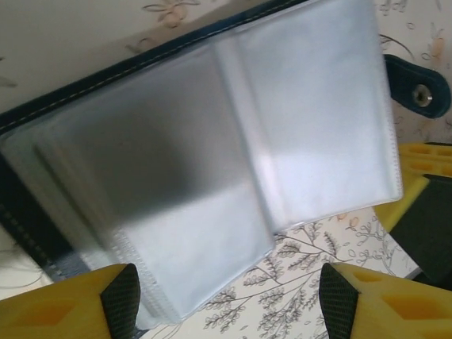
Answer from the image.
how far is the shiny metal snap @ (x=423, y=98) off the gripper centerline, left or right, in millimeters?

84 mm right

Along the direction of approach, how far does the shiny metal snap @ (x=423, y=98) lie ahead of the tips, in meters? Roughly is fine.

0.06 m

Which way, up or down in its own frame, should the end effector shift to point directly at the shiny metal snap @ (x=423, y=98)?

up

